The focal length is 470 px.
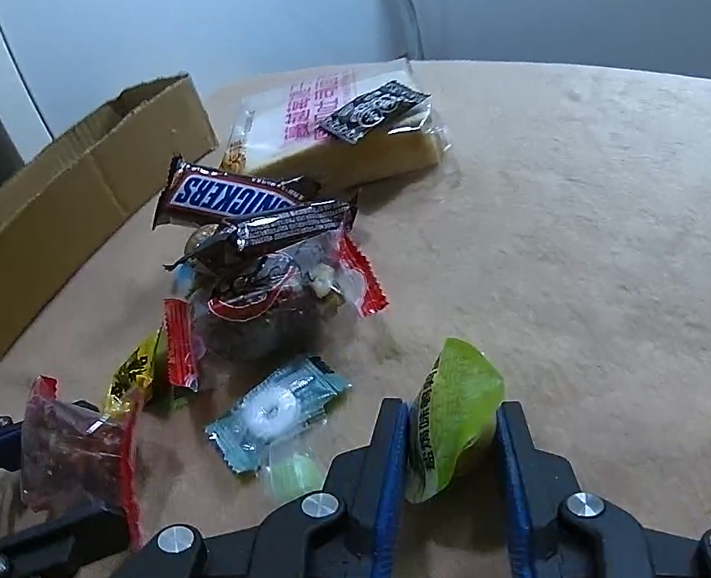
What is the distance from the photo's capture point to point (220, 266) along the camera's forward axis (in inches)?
6.75

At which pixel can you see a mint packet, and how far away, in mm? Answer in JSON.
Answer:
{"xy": [277, 410], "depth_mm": 148}

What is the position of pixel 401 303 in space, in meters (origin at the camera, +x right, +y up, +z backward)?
(0.017, -0.005, -0.173)

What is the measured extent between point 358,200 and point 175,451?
5.62 inches

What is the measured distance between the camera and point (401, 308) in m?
0.171

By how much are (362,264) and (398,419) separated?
0.216 feet

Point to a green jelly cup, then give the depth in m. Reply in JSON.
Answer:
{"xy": [454, 416], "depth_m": 0.107}

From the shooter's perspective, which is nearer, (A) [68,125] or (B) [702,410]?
(B) [702,410]

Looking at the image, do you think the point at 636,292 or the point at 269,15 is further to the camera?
the point at 269,15

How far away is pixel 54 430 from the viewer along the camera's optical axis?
13.5cm

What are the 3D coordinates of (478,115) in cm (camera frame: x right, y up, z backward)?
(7.1, 10.4, -26.3)

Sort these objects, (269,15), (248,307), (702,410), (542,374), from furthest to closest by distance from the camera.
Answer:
(269,15)
(248,307)
(542,374)
(702,410)

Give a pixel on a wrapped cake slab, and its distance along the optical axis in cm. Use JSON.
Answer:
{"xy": [340, 162], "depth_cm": 22.7}

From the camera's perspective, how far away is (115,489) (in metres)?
0.127

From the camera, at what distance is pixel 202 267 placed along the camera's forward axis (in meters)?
0.183

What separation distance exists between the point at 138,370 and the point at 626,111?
0.279m

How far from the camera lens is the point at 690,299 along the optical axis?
13.0 cm

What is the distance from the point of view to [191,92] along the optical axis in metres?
0.329

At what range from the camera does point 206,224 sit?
210mm

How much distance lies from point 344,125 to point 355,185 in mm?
33
